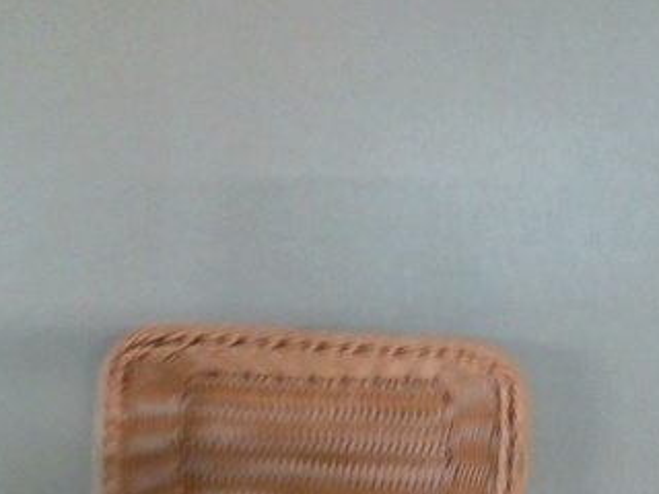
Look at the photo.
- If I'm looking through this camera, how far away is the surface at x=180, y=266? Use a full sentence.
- From the lens, the surface at x=180, y=266 is about 51.4 centimetres away.
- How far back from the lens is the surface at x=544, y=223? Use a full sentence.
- Relative to the camera, the surface at x=544, y=223 sits at a depth of 49.5 centimetres.
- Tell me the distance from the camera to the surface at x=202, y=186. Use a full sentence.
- As far as I can tell, the surface at x=202, y=186 is 51.3 centimetres from the camera.
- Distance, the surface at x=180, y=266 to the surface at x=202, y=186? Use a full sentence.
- The vector from the surface at x=180, y=266 to the surface at x=202, y=186 has a length of 5.3 centimetres.
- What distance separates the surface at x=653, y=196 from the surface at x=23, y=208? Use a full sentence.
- The distance of the surface at x=653, y=196 from the surface at x=23, y=208 is about 39.9 centimetres.
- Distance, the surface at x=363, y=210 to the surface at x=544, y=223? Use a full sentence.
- A string stretched from the surface at x=363, y=210 to the surface at x=544, y=223 would measure 11.3 centimetres.
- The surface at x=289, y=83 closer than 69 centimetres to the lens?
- yes
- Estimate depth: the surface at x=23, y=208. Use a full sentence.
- Measured from the camera, the surface at x=23, y=208 is 52.3 centimetres away.
